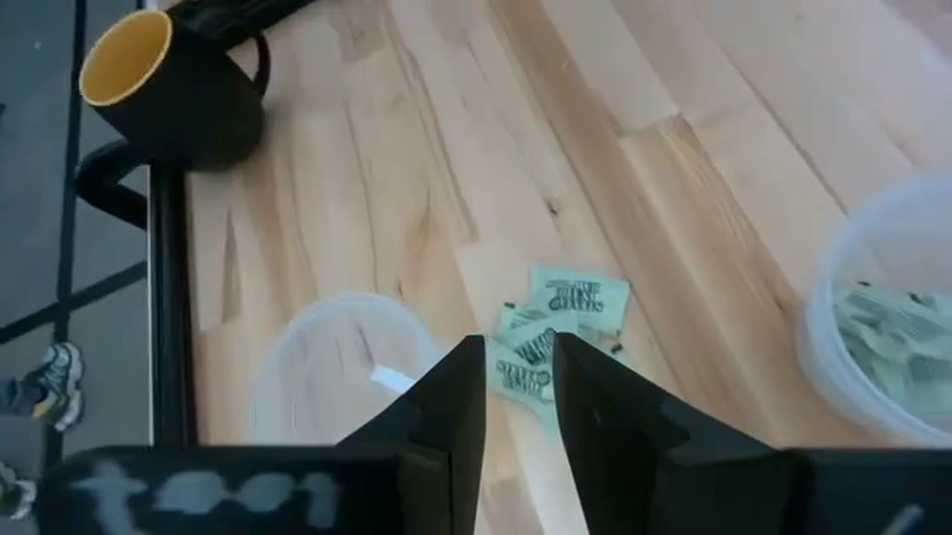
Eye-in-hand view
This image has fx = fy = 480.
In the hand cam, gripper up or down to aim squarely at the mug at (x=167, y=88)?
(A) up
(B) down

A

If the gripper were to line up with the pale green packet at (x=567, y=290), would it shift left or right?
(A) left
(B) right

B

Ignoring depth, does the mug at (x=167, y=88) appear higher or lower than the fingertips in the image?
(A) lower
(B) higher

B

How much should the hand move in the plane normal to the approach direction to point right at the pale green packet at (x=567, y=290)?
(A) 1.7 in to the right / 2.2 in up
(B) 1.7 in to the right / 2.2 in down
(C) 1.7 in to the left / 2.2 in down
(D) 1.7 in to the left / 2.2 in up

B

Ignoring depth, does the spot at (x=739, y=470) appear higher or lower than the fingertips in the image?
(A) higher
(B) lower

B

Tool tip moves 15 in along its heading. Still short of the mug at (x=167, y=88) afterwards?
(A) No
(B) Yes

A

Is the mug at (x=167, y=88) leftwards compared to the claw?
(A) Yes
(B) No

A

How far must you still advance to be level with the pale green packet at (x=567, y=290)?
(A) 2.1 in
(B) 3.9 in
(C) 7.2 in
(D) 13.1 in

C

